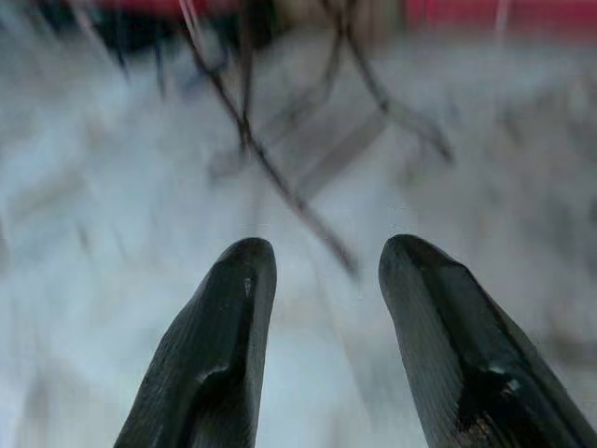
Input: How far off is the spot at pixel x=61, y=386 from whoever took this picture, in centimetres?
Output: About 91.6 cm.
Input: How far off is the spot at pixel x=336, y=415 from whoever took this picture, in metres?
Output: The spot at pixel x=336, y=415 sits about 0.776 m away.
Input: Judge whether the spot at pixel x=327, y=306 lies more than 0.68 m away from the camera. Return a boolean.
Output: true
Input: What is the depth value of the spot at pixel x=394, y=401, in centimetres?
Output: It's 77.0 cm away.
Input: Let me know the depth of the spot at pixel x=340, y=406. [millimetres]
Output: The camera is 784 mm from the spot at pixel x=340, y=406.
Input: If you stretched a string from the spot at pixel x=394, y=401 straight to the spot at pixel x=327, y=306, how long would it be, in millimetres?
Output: I'd say 253 mm.
